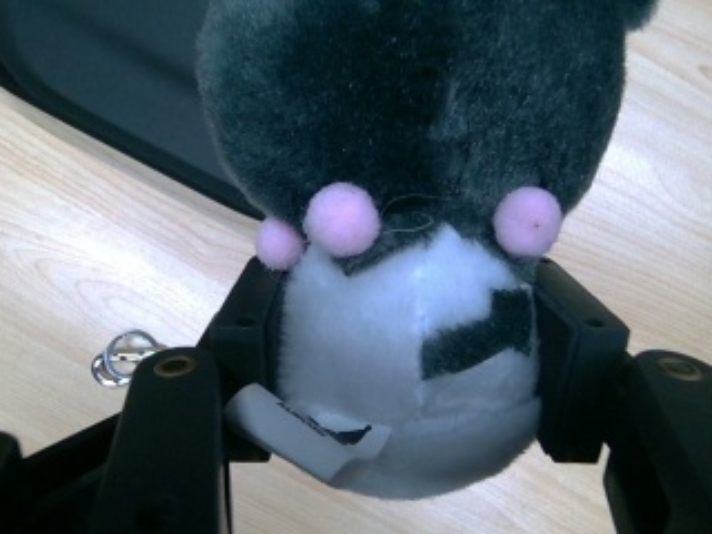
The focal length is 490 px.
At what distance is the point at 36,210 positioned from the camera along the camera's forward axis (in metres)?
0.307

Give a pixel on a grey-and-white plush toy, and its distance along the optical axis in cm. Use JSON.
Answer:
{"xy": [410, 268], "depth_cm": 7.5}

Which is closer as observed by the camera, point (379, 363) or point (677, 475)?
point (677, 475)

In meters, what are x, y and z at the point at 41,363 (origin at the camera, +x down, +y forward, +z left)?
(0.063, 0.313, 0.205)

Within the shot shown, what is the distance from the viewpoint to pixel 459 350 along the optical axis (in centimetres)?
7.5

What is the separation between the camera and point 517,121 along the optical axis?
0.071 meters

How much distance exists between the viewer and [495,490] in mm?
301

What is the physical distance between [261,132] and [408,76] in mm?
23

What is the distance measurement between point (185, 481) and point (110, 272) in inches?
11.46

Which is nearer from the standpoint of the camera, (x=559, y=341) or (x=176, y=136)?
(x=559, y=341)

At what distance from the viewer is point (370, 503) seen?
1.001 feet

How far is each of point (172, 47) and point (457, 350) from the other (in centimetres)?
29.1

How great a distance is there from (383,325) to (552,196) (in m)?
0.033

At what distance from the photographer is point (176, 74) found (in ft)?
0.964

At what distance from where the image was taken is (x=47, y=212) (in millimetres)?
306

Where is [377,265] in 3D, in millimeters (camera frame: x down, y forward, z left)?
(0, 76, -3)

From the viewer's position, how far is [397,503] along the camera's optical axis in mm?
303
